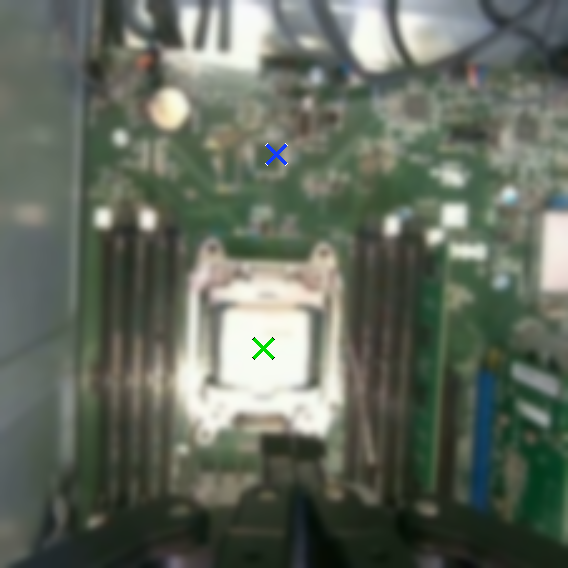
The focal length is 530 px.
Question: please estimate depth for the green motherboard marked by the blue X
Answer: The depth is 27 centimetres.

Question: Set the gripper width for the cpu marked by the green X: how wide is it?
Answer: The cpu marked by the green X: about 5 centimetres.

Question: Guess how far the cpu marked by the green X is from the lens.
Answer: Close to 26 centimetres.

